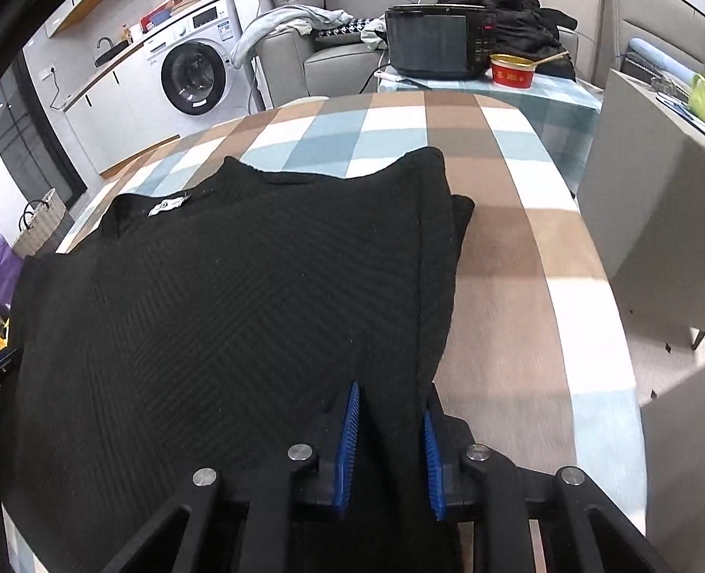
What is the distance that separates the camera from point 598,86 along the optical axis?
1313mm

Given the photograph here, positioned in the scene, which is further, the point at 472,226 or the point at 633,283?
the point at 633,283

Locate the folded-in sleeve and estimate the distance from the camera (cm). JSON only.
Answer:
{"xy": [439, 251], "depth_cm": 15.6}

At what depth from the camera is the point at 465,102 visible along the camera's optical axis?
1.078 feet

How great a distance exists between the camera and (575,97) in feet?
1.905

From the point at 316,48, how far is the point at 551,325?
174.9cm

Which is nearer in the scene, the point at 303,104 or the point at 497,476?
the point at 497,476

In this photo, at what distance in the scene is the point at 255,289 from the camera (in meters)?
0.176

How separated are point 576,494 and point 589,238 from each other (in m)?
0.184

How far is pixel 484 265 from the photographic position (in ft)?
0.560

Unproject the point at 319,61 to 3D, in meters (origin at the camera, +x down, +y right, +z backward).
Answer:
(-1.068, -0.185, -1.205)

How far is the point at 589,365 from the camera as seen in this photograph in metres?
0.121

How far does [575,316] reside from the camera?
0.139m

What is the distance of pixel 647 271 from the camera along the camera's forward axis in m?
0.370

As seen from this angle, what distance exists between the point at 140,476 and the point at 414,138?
339mm

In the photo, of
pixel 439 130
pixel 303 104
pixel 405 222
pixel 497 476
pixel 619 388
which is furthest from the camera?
pixel 303 104

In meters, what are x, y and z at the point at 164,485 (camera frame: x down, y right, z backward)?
(0.096, -0.099, -0.114)

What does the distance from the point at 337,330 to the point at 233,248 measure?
10.0 centimetres
